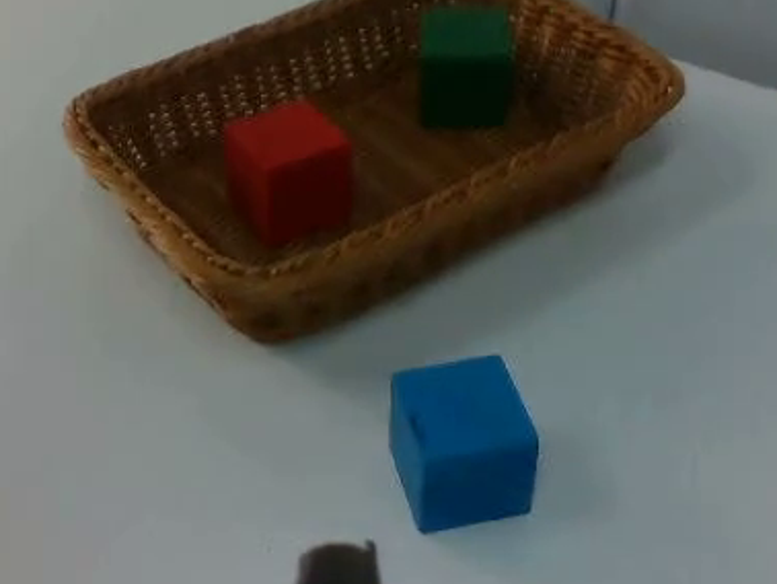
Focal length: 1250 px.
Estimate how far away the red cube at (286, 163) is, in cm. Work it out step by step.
Actual size ≈ 6.6 cm
Endpoints: (269, 110), (310, 233)
Apparent size = √((310 - 269)² + (233 - 110)²) = 130 px
Distance = focal length × actual size / apparent size = 1250 × 6.6 / 130 = 63.5 cm
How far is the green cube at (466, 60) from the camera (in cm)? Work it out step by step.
Actual size ≈ 6.8 cm
Endpoints: (466, 7), (466, 128)
Apparent size = 128 - 7 = 121 px
Distance = focal length × actual size / apparent size = 1250 × 6.8 / 121 = 70.2 cm
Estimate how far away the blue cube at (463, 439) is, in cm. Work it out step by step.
Actual size ≈ 6.7 cm
Endpoints: (448, 364), (480, 522)
Apparent size = √((480 - 448)² + (522 - 364)²) = 161 px
Distance = focal length × actual size / apparent size = 1250 × 6.7 / 161 = 52.0 cm
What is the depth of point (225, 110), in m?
0.702
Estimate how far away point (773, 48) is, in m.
0.771
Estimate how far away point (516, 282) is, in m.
0.636
